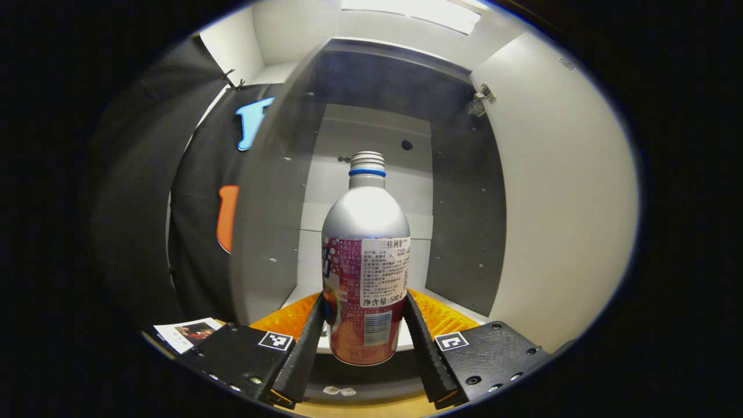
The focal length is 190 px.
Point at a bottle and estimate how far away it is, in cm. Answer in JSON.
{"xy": [364, 227], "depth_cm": 10.2}
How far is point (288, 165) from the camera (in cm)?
26.5
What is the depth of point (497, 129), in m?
0.231
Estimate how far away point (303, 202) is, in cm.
41.9
